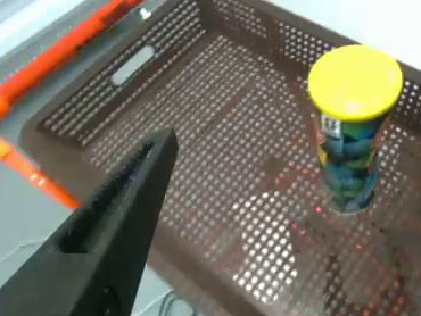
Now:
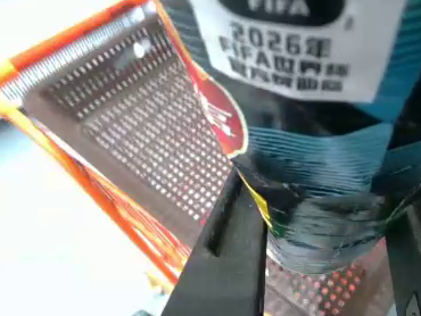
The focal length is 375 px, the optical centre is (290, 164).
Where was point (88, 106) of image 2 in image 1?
[91, 131]
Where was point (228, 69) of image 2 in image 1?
moved
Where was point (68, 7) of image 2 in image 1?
out of view
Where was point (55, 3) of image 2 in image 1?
out of view
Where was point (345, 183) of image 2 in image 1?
moved
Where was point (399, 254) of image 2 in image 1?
on the gripper
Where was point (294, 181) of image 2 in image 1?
on the gripper
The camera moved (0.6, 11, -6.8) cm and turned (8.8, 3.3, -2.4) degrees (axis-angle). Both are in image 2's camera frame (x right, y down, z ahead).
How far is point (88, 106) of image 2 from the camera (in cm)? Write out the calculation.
Match in image 1: (91, 131)
Lens distortion: small
With the camera's turn undone = (91, 131) rotated by (-8.8, -3.3, 2.4) degrees = (64, 180)
Shift in y = 180 - 106 = 74 px
Pixels from centre = 180 - 164 = 16 px
Depth = (focal length × move down - pixels from centre × move ahead) / shift = (375 × 11 - 16 × (-6.8)) / 74 = (4125 - (-108.8)) / 74 = 4233.8 / 74 = 57.2 cm
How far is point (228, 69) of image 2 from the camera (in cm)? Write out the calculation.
Match in image 1: it moved, so can't triangulate
Depth ≈ 4.7 cm
